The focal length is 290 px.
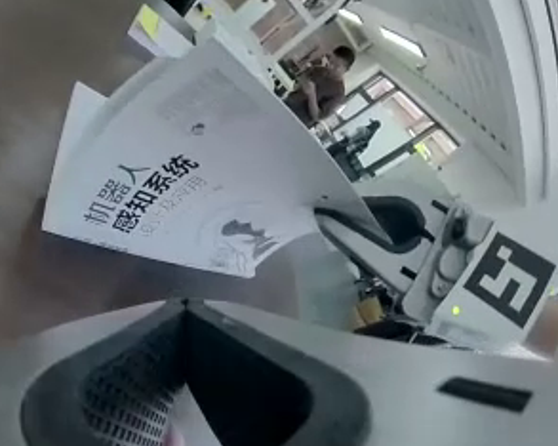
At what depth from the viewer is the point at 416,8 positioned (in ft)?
10.363

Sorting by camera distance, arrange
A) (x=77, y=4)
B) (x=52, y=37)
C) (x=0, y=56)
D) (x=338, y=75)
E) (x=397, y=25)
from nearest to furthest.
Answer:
1. (x=0, y=56)
2. (x=52, y=37)
3. (x=77, y=4)
4. (x=338, y=75)
5. (x=397, y=25)

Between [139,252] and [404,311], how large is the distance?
0.225 meters

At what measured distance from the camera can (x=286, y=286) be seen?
462mm

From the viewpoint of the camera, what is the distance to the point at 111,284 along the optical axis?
0.667ft

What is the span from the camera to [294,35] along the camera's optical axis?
1795mm

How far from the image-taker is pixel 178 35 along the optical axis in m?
0.549

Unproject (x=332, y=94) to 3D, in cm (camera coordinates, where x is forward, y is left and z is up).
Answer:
(204.1, -42.6, 91.0)

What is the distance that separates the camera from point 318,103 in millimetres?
2080

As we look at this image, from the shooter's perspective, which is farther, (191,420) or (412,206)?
(412,206)

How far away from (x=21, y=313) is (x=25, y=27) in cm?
31.5

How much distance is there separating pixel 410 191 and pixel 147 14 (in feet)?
1.937

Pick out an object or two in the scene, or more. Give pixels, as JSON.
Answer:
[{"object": "printed cover", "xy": [174, 185]}]

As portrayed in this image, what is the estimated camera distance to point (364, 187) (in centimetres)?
27.5

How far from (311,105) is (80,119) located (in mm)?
1992

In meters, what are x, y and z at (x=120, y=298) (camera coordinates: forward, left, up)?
(0.207, 0.120, -0.065)

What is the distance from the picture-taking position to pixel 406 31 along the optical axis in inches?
150.36

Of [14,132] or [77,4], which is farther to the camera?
[77,4]
